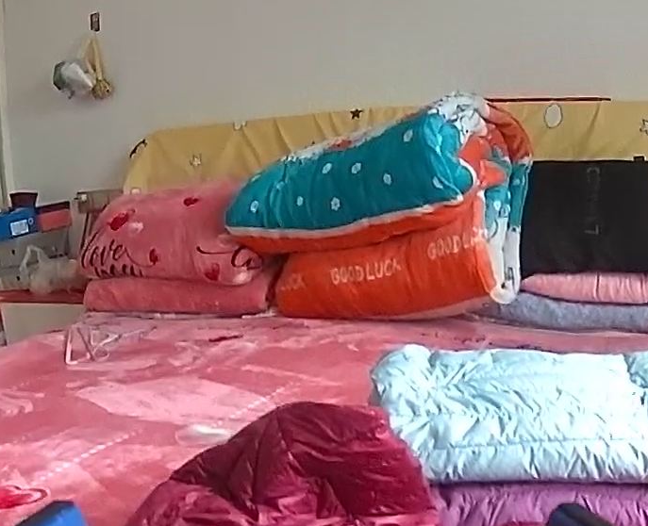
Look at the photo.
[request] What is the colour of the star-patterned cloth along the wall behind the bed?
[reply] Yellow
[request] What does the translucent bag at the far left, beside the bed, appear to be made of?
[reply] Thin plastic
[request] how far away is the spot at [128, 313] from the camera in this shot
In metres, please. Round it. Digits only.
[reply] 1.9
[request] Which is closer: the spot at [427, 304], the spot at [207, 304]?
[reply] spot at [427, 304]
[request] Quick one: depth of the light blue folded jacket located at [558, 412], in metres? Round it. Digits only.
[reply] 0.7
[request] What's the distance from my viewpoint to the pink bed located at [59, 430], in metres? Round it. Digits only.
[reply] 1.0
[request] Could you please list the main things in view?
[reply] Bed, folded quilts, puffy garments, bags, headboard cover
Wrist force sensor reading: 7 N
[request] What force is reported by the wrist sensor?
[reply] 7 N
